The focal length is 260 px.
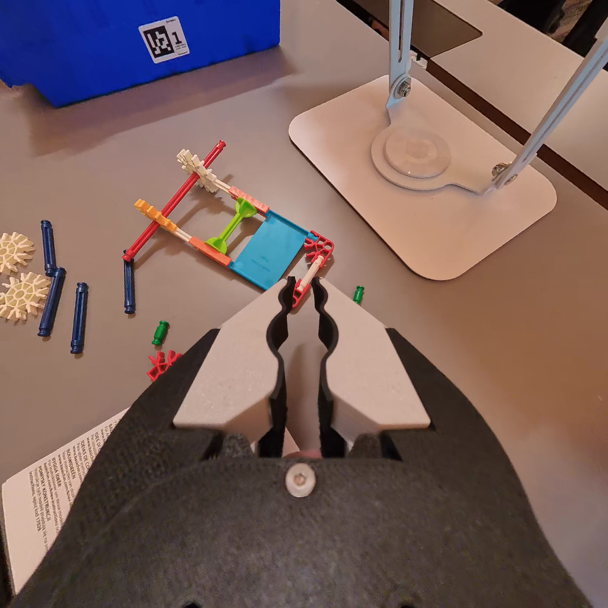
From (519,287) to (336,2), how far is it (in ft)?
1.464

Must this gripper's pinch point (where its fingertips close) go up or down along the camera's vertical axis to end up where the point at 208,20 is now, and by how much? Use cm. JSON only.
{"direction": "up", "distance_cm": 27.9}

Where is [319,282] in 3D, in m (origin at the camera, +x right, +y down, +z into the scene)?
(0.008, -0.010, 0.125)

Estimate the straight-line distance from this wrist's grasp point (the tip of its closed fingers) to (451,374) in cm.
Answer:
12.4

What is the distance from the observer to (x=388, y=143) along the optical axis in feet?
0.791

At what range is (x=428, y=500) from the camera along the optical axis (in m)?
0.047

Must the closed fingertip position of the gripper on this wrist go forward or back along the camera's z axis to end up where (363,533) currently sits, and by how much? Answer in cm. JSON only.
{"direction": "back", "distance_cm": 11.0}

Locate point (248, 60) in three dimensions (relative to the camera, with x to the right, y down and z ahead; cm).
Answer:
(-6.6, -29.0, 30.4)

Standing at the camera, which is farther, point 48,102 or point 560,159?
point 48,102

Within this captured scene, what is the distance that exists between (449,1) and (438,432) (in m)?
0.562

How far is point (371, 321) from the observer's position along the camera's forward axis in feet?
0.324

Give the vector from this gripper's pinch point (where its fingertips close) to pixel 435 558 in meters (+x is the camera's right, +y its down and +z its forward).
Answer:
(0.020, 0.055, -0.112)

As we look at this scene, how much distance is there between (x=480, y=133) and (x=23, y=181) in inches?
17.44

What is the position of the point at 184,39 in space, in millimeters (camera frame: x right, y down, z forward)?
(-126, -278, 268)

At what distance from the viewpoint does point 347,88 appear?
0.943ft

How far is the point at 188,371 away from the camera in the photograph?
77 mm

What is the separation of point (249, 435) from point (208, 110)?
1.085 ft

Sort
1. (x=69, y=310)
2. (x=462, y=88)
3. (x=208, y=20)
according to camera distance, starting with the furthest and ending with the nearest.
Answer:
(x=462, y=88) → (x=208, y=20) → (x=69, y=310)

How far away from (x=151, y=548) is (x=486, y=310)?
0.747ft

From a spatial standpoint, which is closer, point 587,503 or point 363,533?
point 363,533

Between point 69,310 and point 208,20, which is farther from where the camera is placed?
point 208,20

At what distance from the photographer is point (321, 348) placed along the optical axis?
185mm

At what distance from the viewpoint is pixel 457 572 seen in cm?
3.9

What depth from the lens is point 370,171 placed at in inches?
9.46

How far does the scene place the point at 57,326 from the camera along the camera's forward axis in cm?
19.0

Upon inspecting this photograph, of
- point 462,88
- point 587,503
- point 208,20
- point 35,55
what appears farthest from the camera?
point 462,88

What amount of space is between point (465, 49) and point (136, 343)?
486 mm
